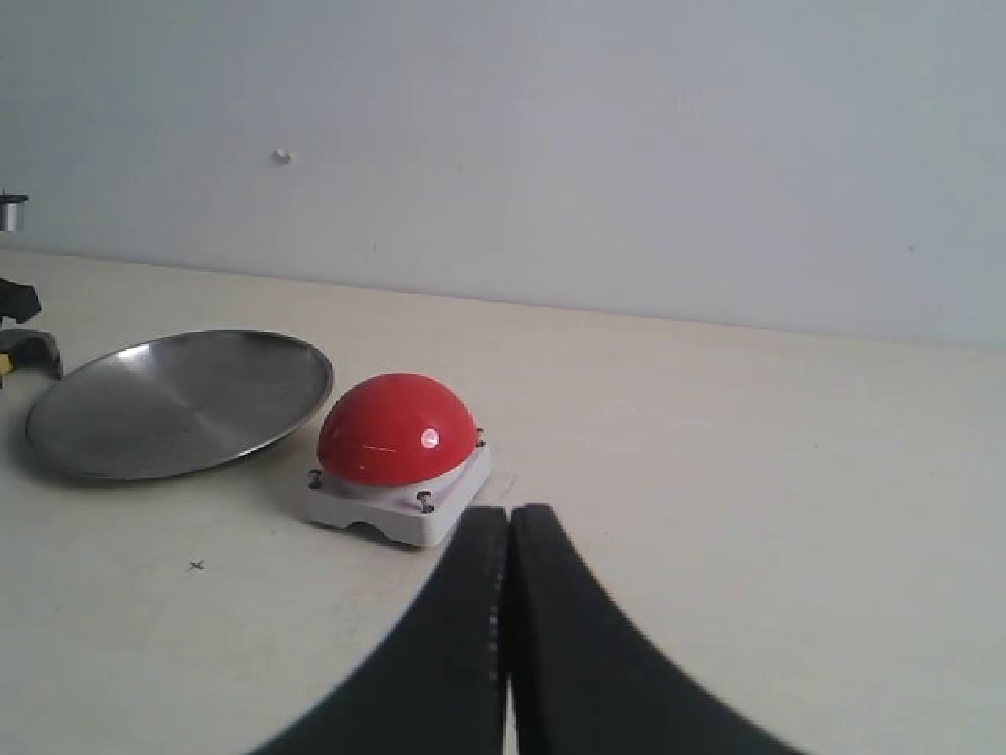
The true width of the red button at pixel (400, 428) is 0.085 m.
The red button at pixel (400, 428) is at a depth of 0.409 m.
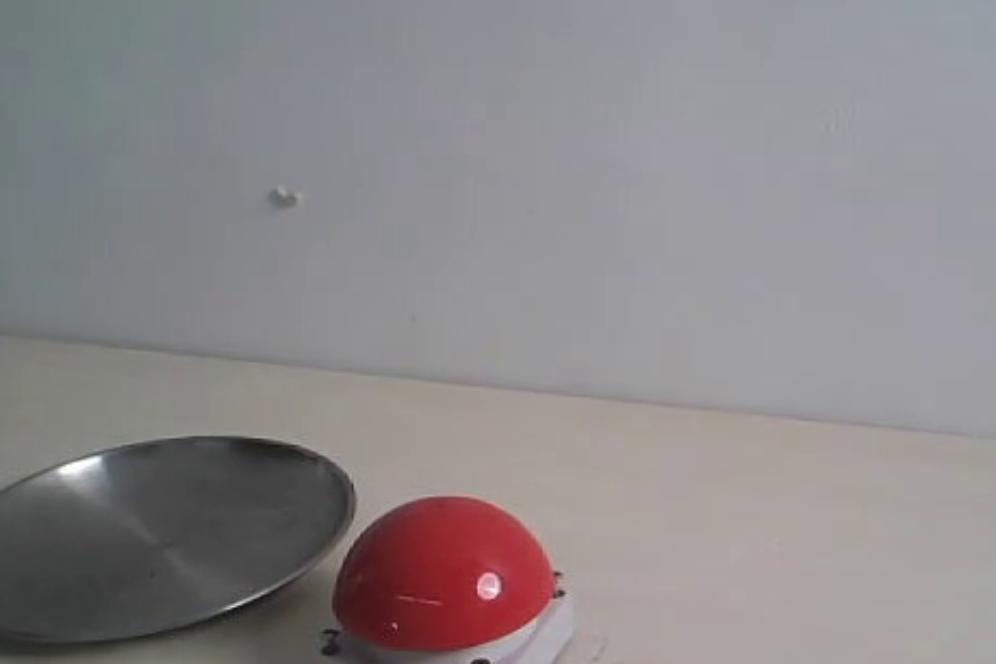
The red button at pixel (448, 571) is at a depth of 0.409 m.
